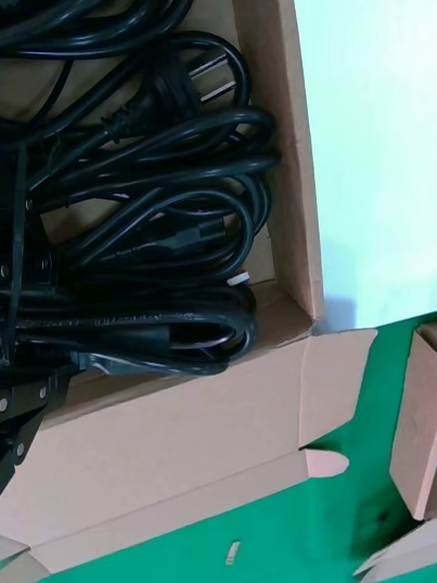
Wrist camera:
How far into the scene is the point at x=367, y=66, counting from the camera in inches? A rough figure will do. ~8 in
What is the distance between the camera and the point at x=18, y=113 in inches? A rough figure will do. ~7 in
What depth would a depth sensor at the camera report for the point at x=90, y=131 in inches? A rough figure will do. ~7 in
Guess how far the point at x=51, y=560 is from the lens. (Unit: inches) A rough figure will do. ~13 in
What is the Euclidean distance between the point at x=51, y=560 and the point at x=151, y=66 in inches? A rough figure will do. ~14 in
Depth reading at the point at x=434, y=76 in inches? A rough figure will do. ~8 in
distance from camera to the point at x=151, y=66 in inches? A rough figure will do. ~7 in
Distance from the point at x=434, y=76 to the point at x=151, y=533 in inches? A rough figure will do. ~15 in
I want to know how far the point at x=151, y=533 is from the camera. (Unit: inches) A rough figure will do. ~14 in
